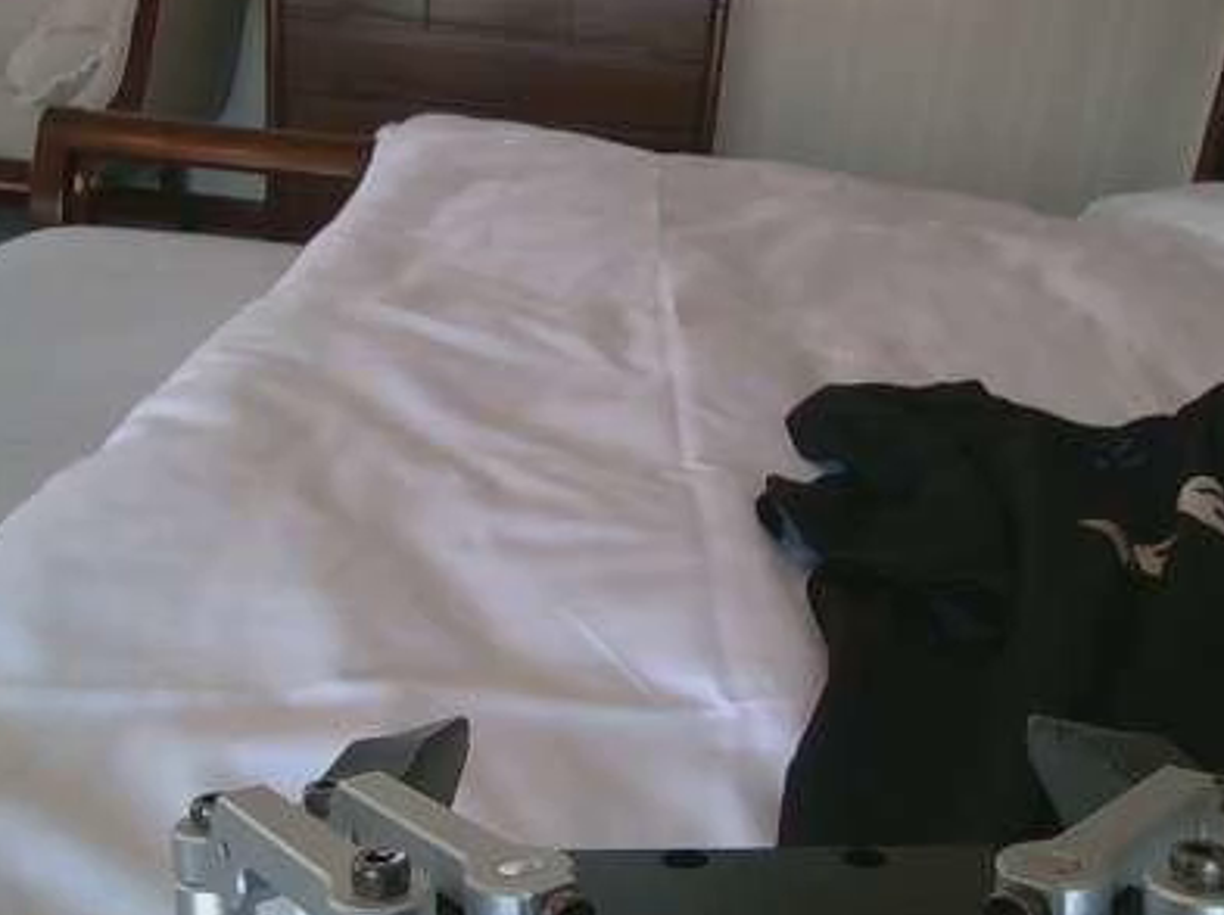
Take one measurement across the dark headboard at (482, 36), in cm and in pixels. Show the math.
Actual span ≈ 112.8 cm
Edge pixels: (270, 26), (721, 48)
Apparent span = √((721 - 270)² + (48 - 26)²) = 452 px
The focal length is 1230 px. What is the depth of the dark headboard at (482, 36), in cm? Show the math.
Depth = focal length · actual span / apparent span = 1230 · 112.8 / 452 = 307.0 cm
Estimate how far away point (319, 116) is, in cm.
313.1
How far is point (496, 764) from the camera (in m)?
0.383
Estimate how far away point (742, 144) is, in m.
3.704
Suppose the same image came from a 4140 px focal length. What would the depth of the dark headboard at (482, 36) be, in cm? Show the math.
Depth = focal length · actual span / apparent span = 4140 · 112.8 / 452 = 1033.2 cm
